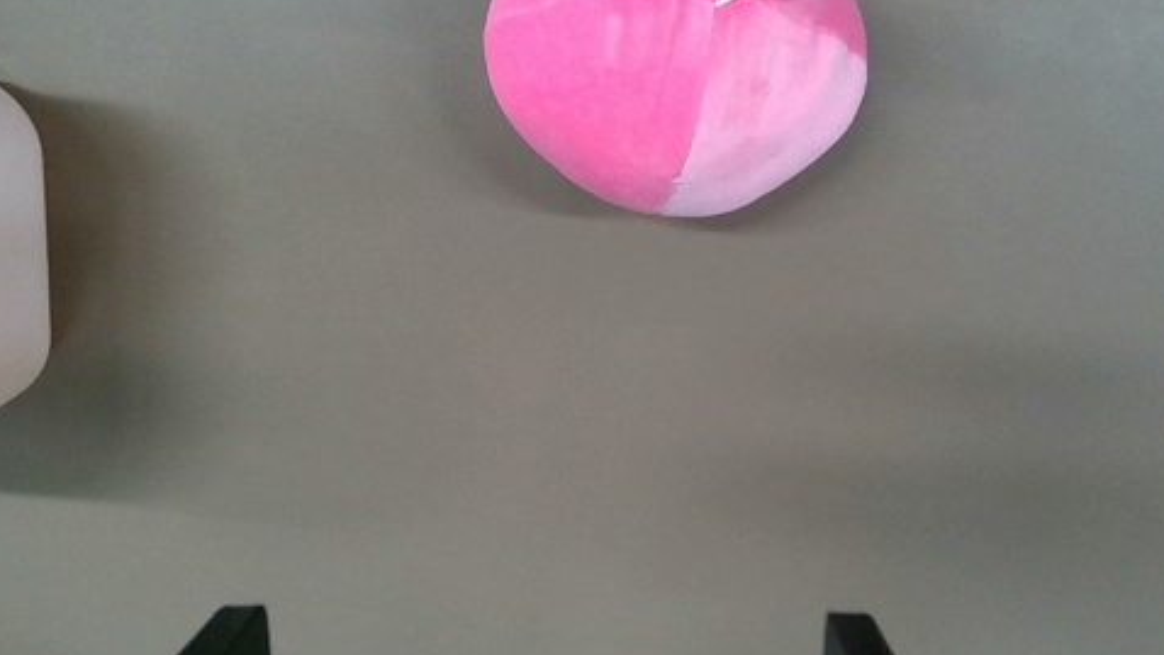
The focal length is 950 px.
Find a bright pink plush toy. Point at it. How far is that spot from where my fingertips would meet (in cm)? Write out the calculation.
Where the fingertips would meet: at (557, 636), depth ≈ 16.4 cm
Bright pink plush toy: at (675, 40), depth ≈ 39.3 cm
Forward = object depth − fingertip depth = 39.3 − 16.4 = 22.9 cm
Right of the fingertips ≈ 3.4 cm
Down from the fingertips ≈ -16.5 cm
Total distance = √(forward² + right² + down²) = √(22.9² + 3.4² + (-16.5)²) = 28.4 cm
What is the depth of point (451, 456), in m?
0.587
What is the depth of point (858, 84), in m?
0.443
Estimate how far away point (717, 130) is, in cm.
41.5
